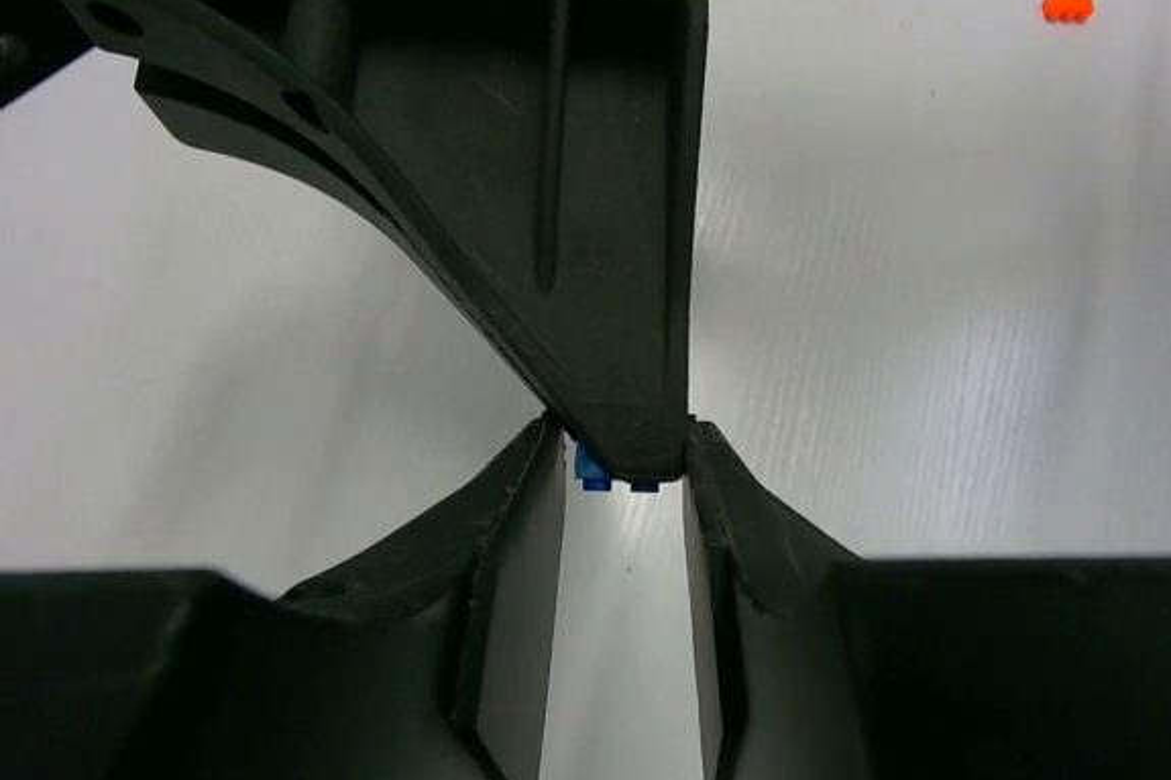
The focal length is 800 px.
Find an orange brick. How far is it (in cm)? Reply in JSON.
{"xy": [1068, 7], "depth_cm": 41.3}
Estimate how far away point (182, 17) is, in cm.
11.7
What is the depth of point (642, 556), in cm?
32.1
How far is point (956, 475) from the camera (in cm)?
34.2
